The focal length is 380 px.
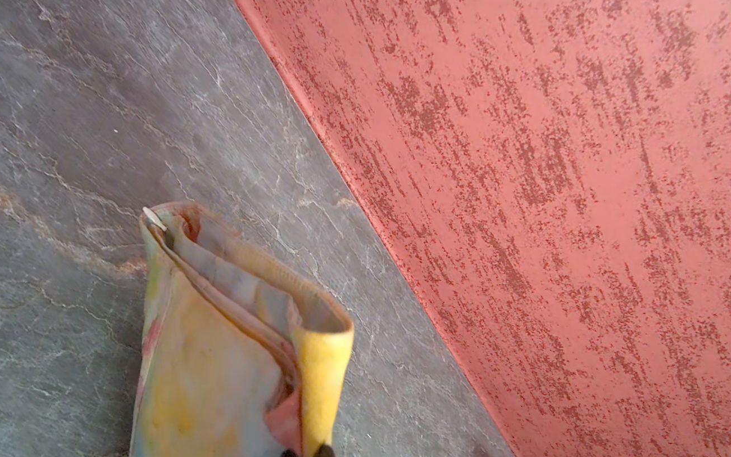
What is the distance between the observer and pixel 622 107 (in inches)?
15.47

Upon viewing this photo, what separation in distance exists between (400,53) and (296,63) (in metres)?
0.12

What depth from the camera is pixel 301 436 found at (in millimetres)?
87

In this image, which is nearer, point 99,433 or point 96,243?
point 99,433

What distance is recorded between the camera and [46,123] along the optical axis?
8.24 inches

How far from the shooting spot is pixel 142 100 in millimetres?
271

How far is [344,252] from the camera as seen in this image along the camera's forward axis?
0.44m

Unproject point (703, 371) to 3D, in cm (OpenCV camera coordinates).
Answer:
(41.0, 16.8, 53.4)

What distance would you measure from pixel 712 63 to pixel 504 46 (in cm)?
15.4

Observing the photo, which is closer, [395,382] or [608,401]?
[395,382]

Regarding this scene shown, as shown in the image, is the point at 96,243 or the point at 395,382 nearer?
the point at 96,243

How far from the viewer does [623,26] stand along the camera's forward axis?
0.36 metres

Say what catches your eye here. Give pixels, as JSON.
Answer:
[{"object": "floral skirt", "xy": [202, 385]}]

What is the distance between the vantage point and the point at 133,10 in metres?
0.29

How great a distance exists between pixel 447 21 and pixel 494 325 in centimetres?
39.2

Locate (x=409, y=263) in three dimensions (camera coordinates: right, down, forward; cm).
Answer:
(5.9, 5.0, 56.9)

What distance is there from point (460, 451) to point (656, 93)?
1.477 ft

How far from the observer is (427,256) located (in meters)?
0.55
